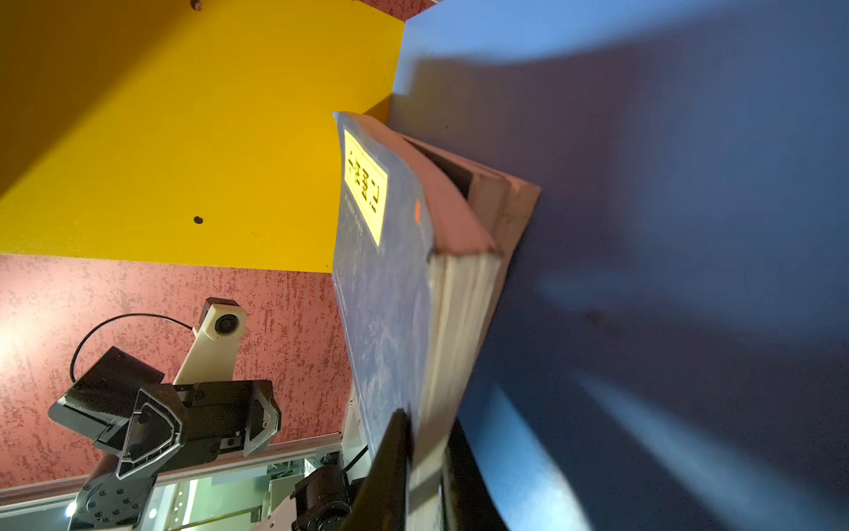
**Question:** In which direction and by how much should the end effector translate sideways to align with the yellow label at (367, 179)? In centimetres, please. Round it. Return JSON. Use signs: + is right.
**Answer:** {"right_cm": -2}

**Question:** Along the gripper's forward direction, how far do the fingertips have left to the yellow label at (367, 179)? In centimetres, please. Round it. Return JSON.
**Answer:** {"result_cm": 7}

